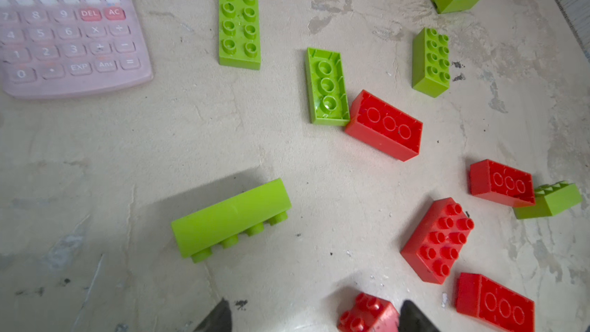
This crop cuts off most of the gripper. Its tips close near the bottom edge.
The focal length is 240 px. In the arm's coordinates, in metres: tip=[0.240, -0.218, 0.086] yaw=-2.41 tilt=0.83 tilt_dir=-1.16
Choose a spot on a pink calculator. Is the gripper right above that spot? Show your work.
Pink calculator: pixel (64, 34)
Going straight down, the gripper lands at: (277, 289)
Error right in the image ≈ -0.140 m
Error up in the image ≈ 0.142 m
Image right, in the arm's axes = (cos(yaw), sin(yaw)) = (cos(-2.41), sin(-2.41)) = (-0.744, -0.668)
Image up, in the arm's axes = (-sin(yaw), cos(yaw)) = (0.668, -0.744)
Move = error right · image right + error up · image up = -0.140 · (-0.744, -0.668) + 0.142 · (0.668, -0.744) = (0.199, -0.012) m
Target = tip + move = (0.240, -0.218) + (0.199, -0.012) = (0.439, -0.230) m
Length of the move = √(0.199² + (-0.012)²) = 0.199 m
Lined up (within 0.02 m)? 0.199 ≥ 0.02, so no
